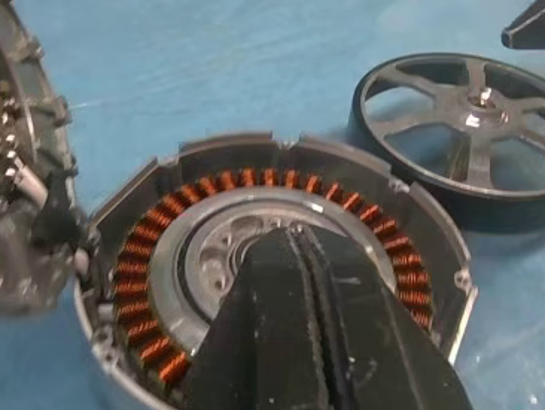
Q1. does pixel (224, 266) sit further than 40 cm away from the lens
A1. No

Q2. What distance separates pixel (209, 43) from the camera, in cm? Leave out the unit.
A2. 28.1

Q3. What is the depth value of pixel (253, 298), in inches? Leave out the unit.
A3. 2.8

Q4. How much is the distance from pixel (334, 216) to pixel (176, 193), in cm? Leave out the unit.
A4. 4.5

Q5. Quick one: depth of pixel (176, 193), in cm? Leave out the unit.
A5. 16.6

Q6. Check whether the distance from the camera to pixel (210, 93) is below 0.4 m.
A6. Yes

